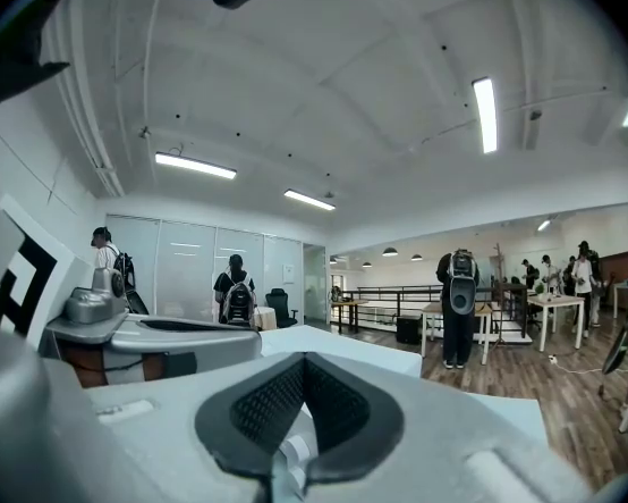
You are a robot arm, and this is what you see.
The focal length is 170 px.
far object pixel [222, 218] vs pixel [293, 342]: pixel [222, 218]
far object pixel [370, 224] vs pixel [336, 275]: pixel [336, 275]
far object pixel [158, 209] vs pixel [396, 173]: pixel [396, 173]
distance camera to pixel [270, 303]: 326 cm
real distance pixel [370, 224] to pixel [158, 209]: 447 cm
